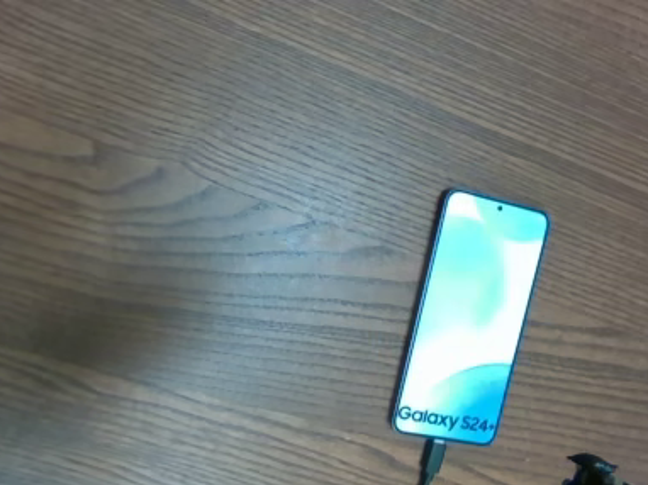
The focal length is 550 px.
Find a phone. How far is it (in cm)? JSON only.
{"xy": [491, 231], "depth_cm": 34.1}
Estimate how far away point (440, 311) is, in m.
0.342
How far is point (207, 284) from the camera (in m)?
0.324
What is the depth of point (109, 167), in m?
0.306
